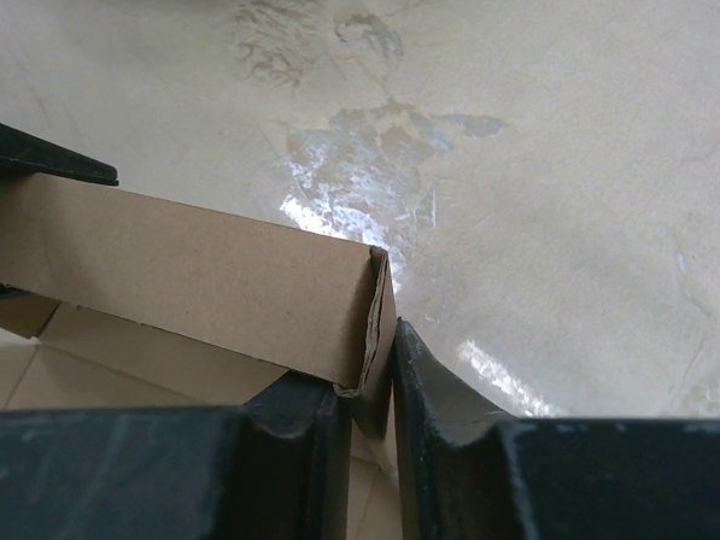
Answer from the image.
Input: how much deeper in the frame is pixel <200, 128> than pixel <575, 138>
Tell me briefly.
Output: 4.7 centimeters farther.
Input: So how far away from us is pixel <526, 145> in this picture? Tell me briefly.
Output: Around 23.6 centimeters.
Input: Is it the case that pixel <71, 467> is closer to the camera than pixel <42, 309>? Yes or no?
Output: yes
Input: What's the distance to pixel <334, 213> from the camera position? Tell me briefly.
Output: That's 24.5 centimeters.
